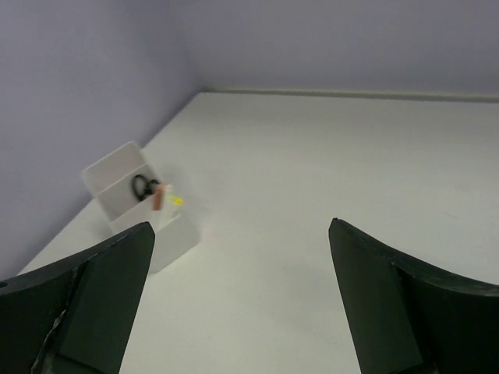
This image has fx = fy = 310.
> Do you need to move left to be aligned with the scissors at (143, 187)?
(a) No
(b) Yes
b
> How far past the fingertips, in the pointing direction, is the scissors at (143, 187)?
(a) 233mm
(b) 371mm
a
